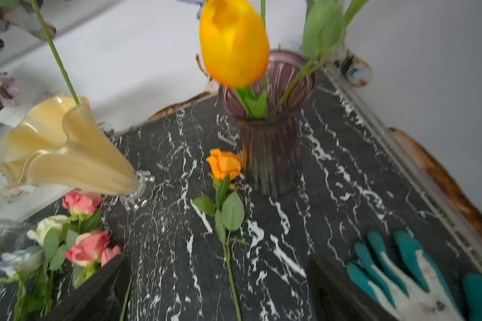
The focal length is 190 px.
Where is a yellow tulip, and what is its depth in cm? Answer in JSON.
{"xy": [232, 42], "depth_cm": 7.1}
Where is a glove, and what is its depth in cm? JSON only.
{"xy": [408, 281], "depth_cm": 22.9}
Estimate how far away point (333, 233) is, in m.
0.295
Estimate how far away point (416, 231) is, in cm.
26.6
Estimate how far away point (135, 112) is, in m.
0.578
